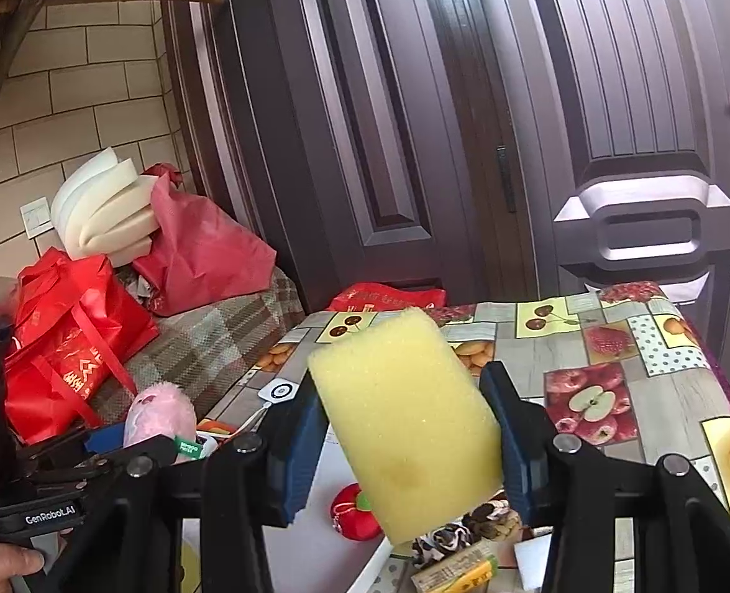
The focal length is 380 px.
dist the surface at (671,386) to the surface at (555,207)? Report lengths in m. ~0.581 m.
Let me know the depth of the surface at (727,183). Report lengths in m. ~0.590 m.
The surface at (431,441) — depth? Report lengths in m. ~0.091 m.
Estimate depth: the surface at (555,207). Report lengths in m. ~0.846 m.
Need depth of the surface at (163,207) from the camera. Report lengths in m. ~0.718 m.
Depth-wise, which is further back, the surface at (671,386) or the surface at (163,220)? The surface at (163,220).
